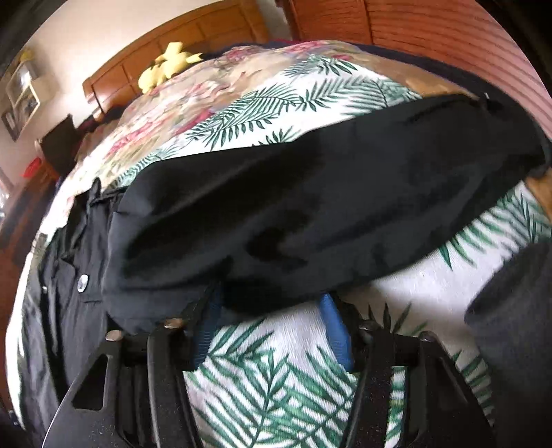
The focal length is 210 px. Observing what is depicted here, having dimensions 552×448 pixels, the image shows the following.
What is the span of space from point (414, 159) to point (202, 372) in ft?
0.65

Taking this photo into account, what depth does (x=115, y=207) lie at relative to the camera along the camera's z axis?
0.22 meters

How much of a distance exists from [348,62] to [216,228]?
1.044ft

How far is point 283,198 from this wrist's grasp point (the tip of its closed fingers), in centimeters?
5.6

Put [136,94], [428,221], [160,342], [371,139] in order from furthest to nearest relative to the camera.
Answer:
[136,94], [371,139], [428,221], [160,342]

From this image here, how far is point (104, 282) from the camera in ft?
0.42

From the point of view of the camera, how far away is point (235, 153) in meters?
0.16

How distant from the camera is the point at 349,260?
0.11 metres

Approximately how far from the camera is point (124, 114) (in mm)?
947

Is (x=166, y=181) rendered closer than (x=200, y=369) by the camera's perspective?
No

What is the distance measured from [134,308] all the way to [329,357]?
0.13 meters

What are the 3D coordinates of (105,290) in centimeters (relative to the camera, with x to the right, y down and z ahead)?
(-13.5, 5.1, 13.0)

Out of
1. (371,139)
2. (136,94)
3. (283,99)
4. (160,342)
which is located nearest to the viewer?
(160,342)

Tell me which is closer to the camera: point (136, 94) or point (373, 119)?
point (373, 119)

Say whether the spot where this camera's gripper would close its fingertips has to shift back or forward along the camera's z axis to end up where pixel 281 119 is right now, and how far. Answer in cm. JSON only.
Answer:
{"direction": "forward", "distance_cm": 10.5}

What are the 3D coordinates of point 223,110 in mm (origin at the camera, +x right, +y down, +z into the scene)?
(-86, -219, 345)

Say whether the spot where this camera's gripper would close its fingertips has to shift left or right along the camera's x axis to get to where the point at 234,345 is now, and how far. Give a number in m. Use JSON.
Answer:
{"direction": "left", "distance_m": 0.023}

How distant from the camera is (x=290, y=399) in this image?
0.09 meters

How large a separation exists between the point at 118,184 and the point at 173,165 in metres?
0.30

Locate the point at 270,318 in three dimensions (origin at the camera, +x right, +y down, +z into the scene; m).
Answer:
(0.001, 0.054, 0.121)

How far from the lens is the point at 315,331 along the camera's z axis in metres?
0.11

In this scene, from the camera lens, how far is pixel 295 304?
0.12m

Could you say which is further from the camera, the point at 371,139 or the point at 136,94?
the point at 136,94

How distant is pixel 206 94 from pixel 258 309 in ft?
2.02

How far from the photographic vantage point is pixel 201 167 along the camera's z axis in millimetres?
150

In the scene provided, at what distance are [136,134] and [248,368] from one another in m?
0.78

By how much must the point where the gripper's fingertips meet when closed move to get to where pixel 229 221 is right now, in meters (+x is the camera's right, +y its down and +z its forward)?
(-0.027, -0.041, 0.003)
